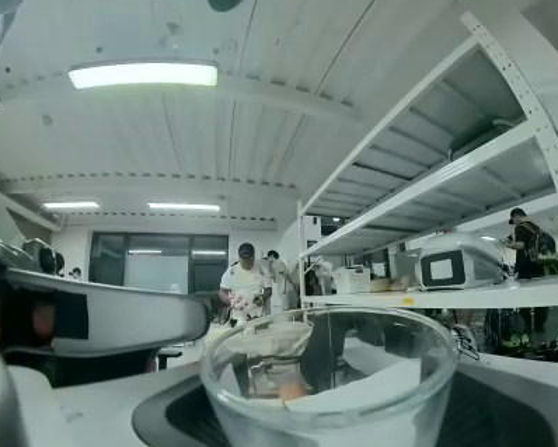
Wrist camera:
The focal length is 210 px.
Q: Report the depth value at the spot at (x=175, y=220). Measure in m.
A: approximately 5.023 metres
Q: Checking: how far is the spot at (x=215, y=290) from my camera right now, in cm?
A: approximately 484.6 centimetres
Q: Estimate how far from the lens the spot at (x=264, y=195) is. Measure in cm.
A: approximately 358.7 centimetres
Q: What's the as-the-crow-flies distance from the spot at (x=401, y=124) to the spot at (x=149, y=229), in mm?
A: approximately 5419 millimetres
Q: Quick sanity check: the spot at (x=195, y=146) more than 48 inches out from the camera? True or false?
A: true
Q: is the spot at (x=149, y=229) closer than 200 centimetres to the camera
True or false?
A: false
